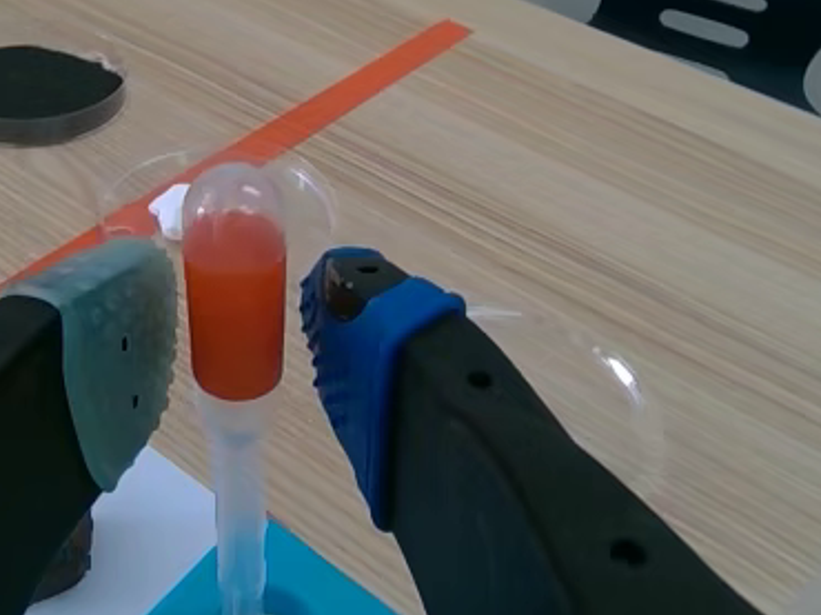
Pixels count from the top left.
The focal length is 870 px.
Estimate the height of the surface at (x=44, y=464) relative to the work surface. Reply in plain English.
It's 14 centimeters up.
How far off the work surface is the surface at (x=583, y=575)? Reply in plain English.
It's 16 centimeters up.
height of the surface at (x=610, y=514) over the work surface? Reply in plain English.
It's 16 centimeters up.
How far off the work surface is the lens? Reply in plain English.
It's 22 centimeters up.
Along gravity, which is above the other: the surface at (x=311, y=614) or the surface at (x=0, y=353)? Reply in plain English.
It's the surface at (x=0, y=353).
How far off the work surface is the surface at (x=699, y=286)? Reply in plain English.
It's 0 centimeters up.
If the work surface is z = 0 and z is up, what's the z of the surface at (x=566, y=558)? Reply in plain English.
It's 16 centimeters up.
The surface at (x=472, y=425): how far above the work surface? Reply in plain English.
It's 16 centimeters up.
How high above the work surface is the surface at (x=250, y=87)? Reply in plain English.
It's 0 centimeters up.
